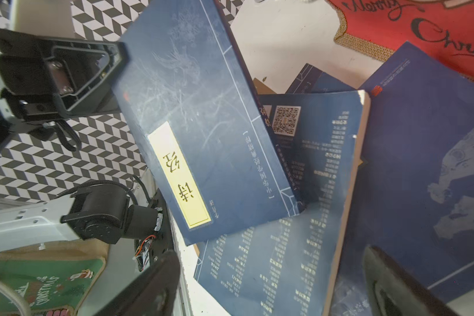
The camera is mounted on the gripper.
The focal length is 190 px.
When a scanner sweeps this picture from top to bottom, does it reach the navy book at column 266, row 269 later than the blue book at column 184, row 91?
yes
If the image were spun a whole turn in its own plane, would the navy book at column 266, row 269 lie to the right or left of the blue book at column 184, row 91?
right
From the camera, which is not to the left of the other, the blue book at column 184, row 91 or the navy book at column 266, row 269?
the navy book
